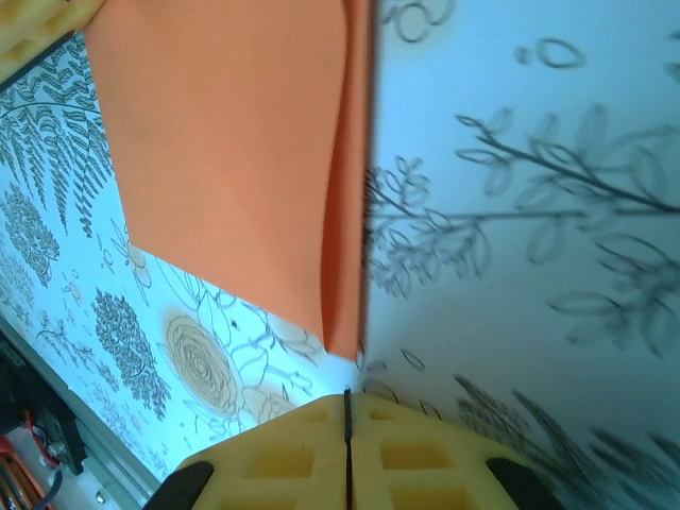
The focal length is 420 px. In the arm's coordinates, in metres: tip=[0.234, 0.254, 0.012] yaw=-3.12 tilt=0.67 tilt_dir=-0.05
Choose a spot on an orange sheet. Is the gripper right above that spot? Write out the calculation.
Orange sheet: pixel (235, 100)
Going straight down, the gripper lands at: (356, 404)
Offset right in the image ≈ -0.028 m
Offset up in the image ≈ 0.066 m
Image right, in the arm's axes = (cos(yaw), sin(yaw)) = (cos(-3.12), sin(-3.12)) = (-1.000, -0.022)
Image up, in the arm's axes = (-sin(yaw), cos(yaw)) = (0.022, -1.000)
Move = offset right × image right + offset up × image up = -0.028 × (-1.000, -0.022) + 0.066 × (0.022, -1.000) = (0.029, -0.065) m
Goal = tip + move = (0.234, 0.254) + (0.029, -0.065) = (0.263, 0.189) m
Distance to move = √(0.029² + (-0.065)²) = 0.071 m
Lined up (within 0.02 m)? 0.071 ≥ 0.02, so no
